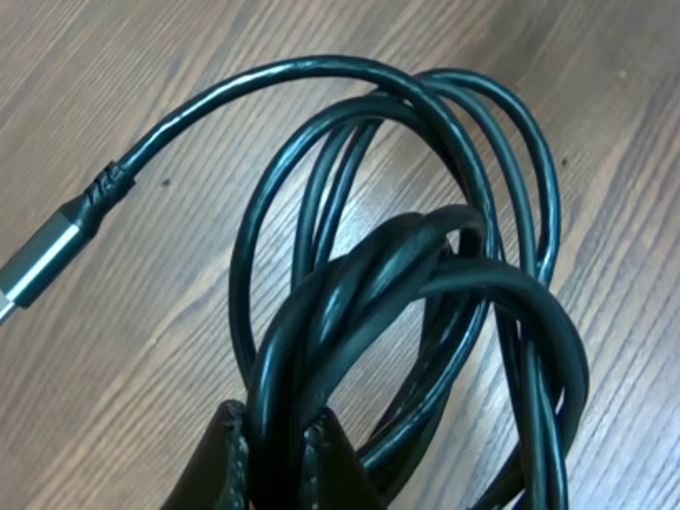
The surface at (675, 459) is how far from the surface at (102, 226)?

374 mm

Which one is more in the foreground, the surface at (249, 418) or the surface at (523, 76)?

the surface at (249, 418)

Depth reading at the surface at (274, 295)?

347 mm

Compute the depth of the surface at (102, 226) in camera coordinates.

365 mm

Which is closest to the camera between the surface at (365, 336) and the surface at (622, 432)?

the surface at (365, 336)

